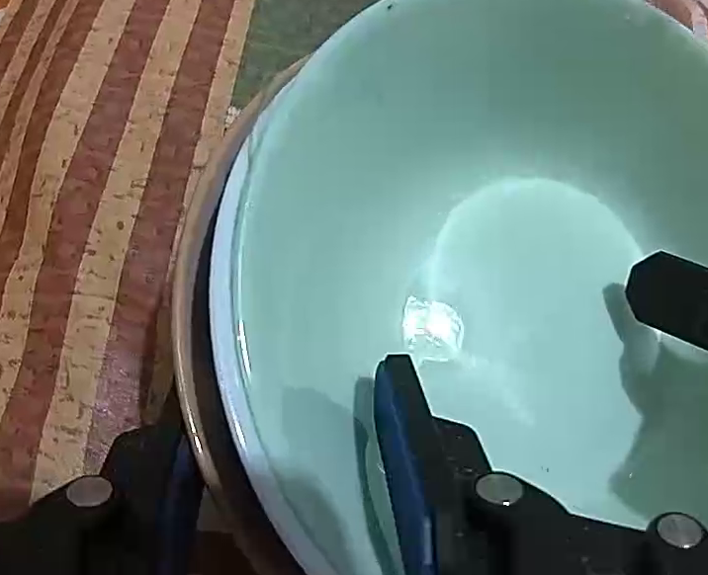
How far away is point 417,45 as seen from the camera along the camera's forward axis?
120 millimetres

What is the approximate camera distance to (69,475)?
0.127m

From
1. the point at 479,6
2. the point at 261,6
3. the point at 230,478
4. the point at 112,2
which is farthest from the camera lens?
the point at 261,6

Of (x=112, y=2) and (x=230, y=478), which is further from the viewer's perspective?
(x=112, y=2)

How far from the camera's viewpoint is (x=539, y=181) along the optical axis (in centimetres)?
15.6

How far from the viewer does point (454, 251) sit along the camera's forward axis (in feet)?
0.483

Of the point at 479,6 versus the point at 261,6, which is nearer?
the point at 479,6

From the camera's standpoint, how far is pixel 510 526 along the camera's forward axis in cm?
7.4

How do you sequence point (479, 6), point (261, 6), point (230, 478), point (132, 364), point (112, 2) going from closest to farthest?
point (230, 478) < point (479, 6) < point (132, 364) < point (112, 2) < point (261, 6)

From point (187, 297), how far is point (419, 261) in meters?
0.063

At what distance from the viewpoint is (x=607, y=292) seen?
0.510 feet

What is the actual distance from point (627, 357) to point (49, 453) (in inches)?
5.86

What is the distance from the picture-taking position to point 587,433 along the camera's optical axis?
0.481 feet

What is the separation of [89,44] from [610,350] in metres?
0.191

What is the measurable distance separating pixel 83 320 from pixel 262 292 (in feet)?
0.230

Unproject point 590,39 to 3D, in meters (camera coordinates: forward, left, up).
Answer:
(0.132, -0.059, 0.059)

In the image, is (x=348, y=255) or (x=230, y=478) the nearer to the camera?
(x=230, y=478)

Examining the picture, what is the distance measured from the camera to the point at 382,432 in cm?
10.7

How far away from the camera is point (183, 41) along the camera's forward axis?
19.7 cm

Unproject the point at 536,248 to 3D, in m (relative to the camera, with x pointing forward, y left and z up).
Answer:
(0.153, -0.047, 0.009)

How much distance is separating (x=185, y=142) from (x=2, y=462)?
0.362ft

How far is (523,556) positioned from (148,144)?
15.7cm

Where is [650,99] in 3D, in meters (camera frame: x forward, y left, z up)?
(0.140, -0.078, 0.047)
